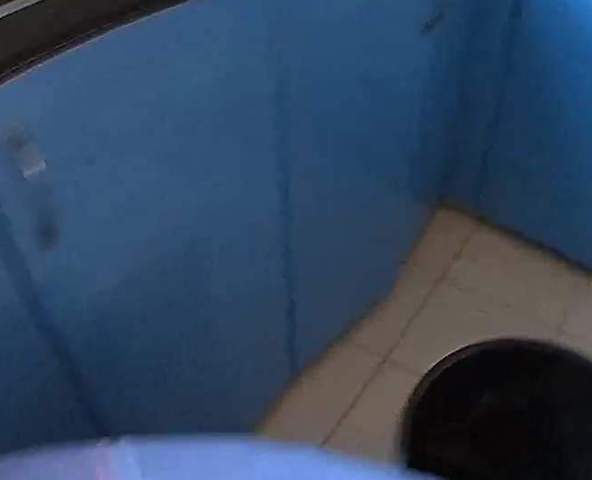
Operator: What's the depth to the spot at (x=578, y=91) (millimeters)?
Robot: The z-distance from the camera to the spot at (x=578, y=91) is 1076 mm.
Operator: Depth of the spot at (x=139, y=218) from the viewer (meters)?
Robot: The spot at (x=139, y=218) sits 0.515 m from the camera.
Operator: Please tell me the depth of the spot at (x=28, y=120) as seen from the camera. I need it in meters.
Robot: Along the camera's viewing axis, the spot at (x=28, y=120) is 0.370 m out.
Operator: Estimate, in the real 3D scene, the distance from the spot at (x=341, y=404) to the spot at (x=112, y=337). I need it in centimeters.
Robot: The estimated distance from the spot at (x=112, y=337) to the spot at (x=341, y=404) is 57.6 cm.
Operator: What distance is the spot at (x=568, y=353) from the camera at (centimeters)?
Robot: Measured from the camera, the spot at (x=568, y=353) is 40.3 cm away.
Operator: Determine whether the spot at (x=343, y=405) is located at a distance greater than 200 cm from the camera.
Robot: no
